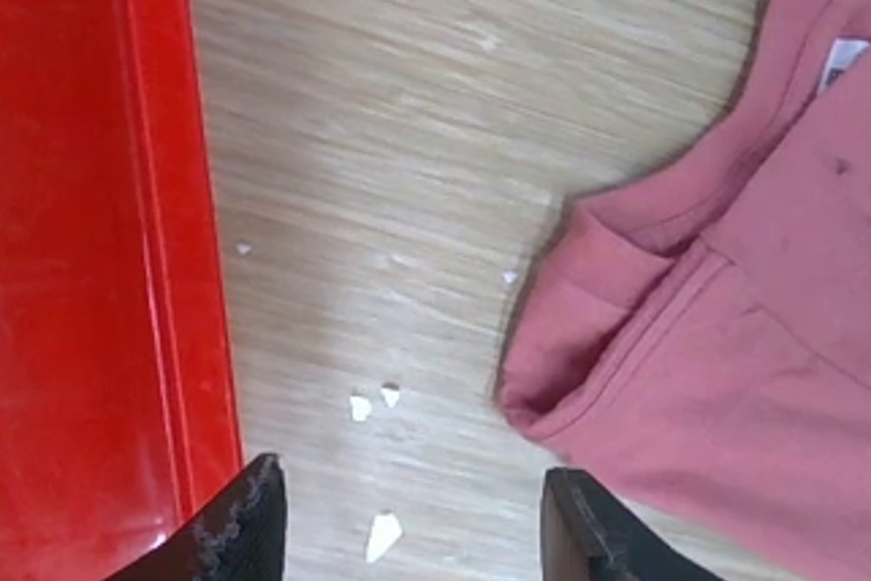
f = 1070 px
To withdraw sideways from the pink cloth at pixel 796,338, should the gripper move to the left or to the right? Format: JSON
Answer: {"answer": "left"}
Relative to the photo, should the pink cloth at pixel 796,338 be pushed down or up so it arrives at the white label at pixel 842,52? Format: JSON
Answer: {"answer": "up"}
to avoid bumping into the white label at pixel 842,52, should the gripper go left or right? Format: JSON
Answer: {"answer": "left"}
